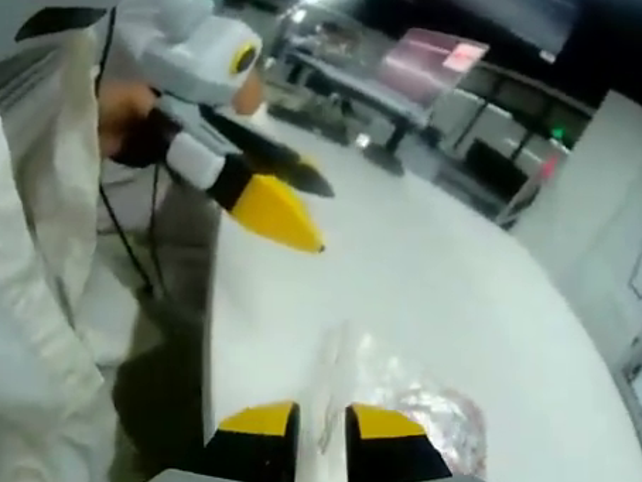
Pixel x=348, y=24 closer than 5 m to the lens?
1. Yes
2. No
1
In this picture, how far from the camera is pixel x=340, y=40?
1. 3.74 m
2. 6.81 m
1
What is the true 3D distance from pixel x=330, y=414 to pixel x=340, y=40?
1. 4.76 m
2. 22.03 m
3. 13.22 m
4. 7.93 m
1
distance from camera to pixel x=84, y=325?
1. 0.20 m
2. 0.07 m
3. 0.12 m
1
